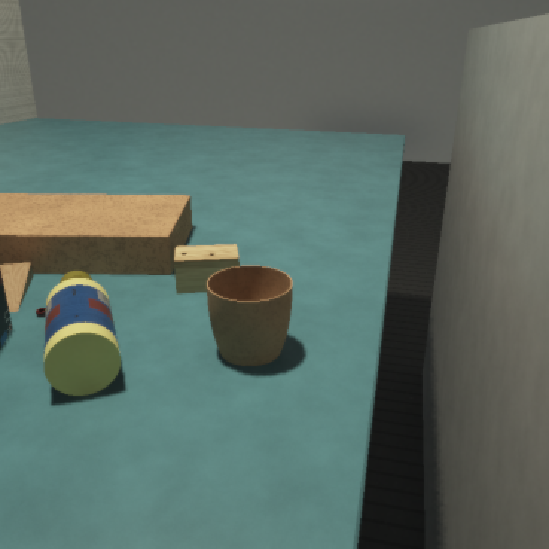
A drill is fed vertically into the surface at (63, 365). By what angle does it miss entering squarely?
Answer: about 90°
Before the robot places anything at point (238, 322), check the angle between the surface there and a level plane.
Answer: about 87°
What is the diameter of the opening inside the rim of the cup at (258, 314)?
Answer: about 7 centimetres
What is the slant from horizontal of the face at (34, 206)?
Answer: about 0°
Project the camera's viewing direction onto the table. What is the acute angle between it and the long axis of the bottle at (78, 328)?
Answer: about 21°
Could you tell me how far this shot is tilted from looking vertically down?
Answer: about 66°
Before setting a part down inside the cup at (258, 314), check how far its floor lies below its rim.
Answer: about 5 centimetres
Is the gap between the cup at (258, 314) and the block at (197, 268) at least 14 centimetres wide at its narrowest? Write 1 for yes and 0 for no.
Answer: 0
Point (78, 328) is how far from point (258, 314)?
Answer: about 13 centimetres
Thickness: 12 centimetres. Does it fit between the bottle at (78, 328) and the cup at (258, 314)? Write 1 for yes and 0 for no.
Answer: 0
